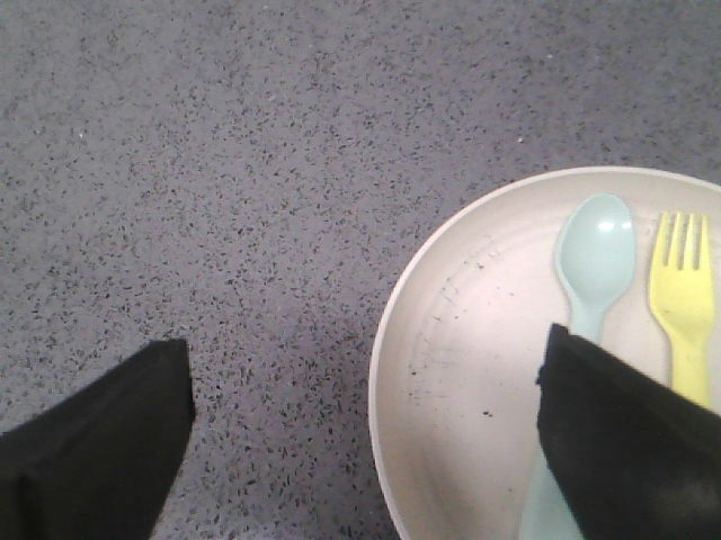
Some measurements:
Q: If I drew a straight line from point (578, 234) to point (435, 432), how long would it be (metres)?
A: 0.108 m.
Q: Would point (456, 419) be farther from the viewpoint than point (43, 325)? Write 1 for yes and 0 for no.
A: 0
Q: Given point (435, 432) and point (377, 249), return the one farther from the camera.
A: Point (377, 249).
